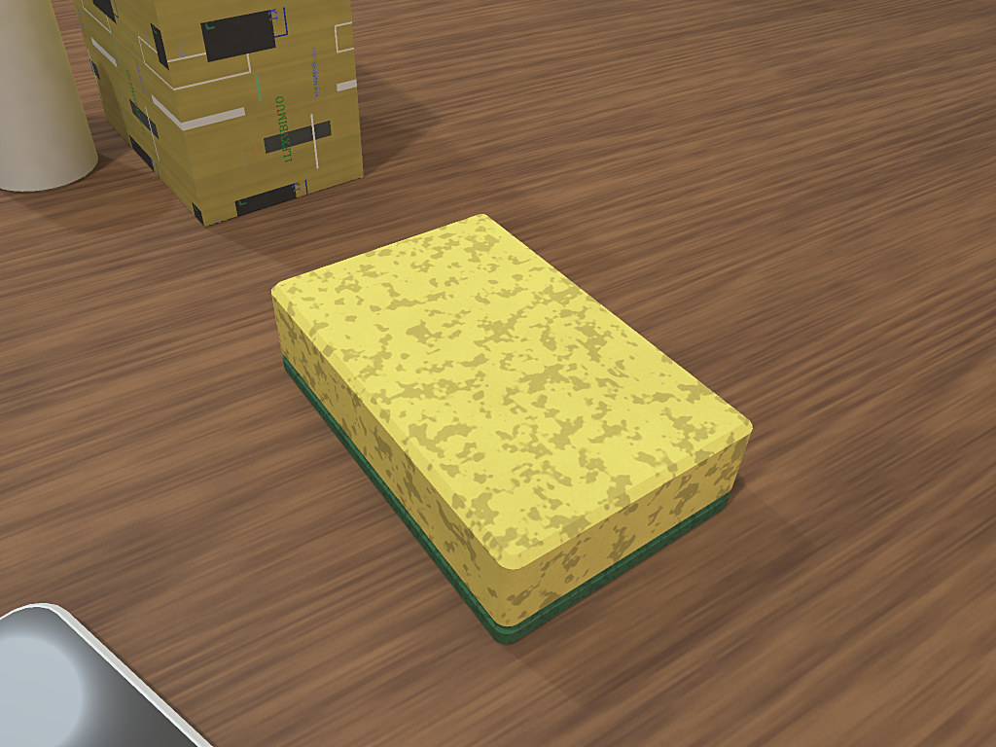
### Could you estimate how far the sponge near x=507, y=416 is from the camera? Roughly is fine. Spell it out.
twenty centimetres

### How far from the camera would you say point x=205, y=740 is? Roughly is fine. Spell it out.
sixteen centimetres

### Give the depth of point x=92, y=617 relative to the camera. Roughly is fine. Spell it out.
nineteen centimetres

### whats closer to the camera point x=327, y=176 or point x=518, y=697
point x=518, y=697

### Identify whichever of point x=367, y=115 and point x=228, y=154 lies farther from the camera.
point x=367, y=115

### Compute the depth of point x=424, y=123 in camera coordinates. Roughly is fine. Spell it out.
thirty-eight centimetres

### Based on this photo, what's the distance between point x=92, y=617 and the sponge near x=507, y=416? Roughly is fine. Spell it out.
ten centimetres

